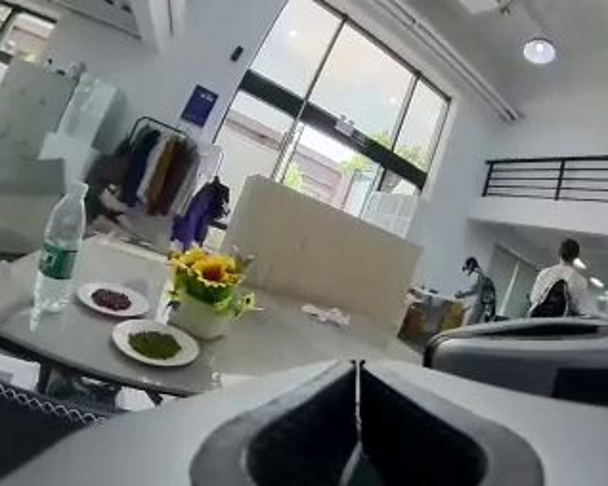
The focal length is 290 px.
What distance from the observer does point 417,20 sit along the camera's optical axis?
11.571 ft

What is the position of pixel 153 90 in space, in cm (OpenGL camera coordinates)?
(-184.5, 175.0, -305.2)

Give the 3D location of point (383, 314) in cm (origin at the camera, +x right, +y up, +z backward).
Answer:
(42.7, -40.2, -153.2)

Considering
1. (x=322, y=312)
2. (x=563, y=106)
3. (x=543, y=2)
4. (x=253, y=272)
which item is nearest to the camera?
(x=322, y=312)

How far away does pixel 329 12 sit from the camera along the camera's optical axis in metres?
3.749

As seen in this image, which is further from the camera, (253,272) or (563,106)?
(563,106)

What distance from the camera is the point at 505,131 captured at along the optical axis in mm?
4702

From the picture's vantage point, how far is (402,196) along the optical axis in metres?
3.623

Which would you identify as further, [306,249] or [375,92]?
[375,92]

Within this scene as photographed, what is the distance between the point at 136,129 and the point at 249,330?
3.144 meters

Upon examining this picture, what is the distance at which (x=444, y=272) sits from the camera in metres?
4.933

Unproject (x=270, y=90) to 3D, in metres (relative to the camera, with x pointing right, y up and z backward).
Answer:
(-0.519, 2.102, -3.724)

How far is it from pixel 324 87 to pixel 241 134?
4.767 ft

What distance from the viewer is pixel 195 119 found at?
3284 mm

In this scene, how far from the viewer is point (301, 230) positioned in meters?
1.284

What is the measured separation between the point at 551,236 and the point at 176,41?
21.210ft

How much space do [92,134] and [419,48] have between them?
4999 mm

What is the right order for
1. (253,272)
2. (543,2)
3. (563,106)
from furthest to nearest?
1. (563,106)
2. (543,2)
3. (253,272)

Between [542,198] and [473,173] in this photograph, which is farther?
[473,173]

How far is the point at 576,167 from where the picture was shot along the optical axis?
3.332m

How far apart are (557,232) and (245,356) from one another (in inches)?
201.91

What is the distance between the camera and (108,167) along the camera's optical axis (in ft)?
9.078

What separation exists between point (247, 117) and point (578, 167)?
5.258 metres
